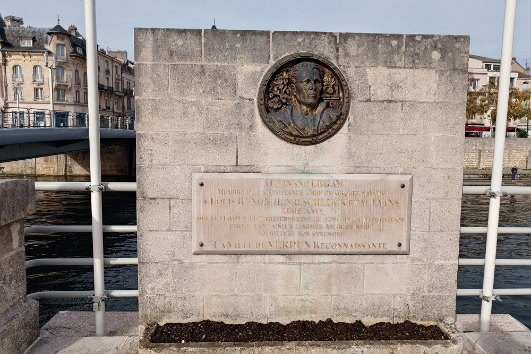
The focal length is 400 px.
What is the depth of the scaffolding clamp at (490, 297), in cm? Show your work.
Endpoints: (479, 295), (502, 300)
Actual span ≈ 24.2 cm
Apparent span = √((502 − 479)² + (300 − 295)²) = 24 px
Distance = focal length × actual span ÷ apparent span = 400 × 24.2 ÷ 24 = 403.3 cm
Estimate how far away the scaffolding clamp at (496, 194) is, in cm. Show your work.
Endpoints: (485, 192), (510, 195)
Actual span ≈ 24.5 cm
Apparent span = √((510 − 485)² + (195 − 192)²) = 25 px
Distance = focal length × actual span ÷ apparent span = 400 × 24.5 ÷ 25 = 392.0 cm
